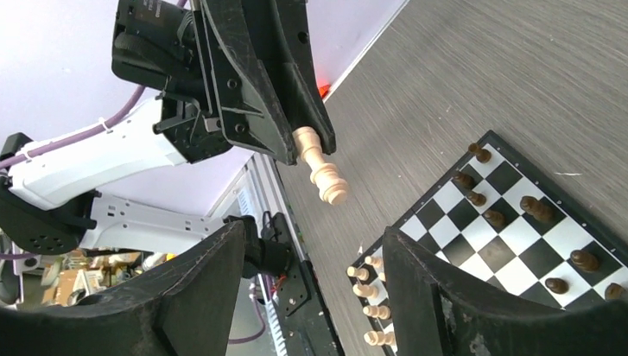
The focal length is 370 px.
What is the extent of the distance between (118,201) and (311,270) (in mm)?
320

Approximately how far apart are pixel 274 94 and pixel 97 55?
0.581m

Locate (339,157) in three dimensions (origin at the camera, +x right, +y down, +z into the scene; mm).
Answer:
(46, -37, 681)

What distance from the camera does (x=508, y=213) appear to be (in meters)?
0.411

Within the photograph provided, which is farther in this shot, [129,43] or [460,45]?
[460,45]

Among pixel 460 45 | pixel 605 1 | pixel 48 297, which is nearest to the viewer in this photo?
pixel 605 1

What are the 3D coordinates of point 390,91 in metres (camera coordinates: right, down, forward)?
(0.129, -0.147, 0.636)

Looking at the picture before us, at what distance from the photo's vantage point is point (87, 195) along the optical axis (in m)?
0.478

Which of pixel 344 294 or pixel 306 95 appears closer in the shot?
pixel 306 95

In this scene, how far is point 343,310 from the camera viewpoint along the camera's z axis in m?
0.562

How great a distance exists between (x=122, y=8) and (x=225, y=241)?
0.818ft

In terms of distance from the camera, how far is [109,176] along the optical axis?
1.342 feet

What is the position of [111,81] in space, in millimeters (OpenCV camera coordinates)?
(-368, -174, 684)

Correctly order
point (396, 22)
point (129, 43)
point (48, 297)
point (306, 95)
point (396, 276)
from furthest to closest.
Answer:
point (48, 297) > point (396, 22) > point (129, 43) > point (306, 95) > point (396, 276)

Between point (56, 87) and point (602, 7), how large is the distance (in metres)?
0.821

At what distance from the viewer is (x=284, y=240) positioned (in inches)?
27.89

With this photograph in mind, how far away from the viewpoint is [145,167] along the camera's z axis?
0.404m

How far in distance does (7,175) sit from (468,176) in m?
0.517

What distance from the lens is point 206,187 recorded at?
930mm

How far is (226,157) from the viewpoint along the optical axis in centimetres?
89.1

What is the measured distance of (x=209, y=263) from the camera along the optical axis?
10.2 cm

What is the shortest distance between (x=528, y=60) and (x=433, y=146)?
0.516ft
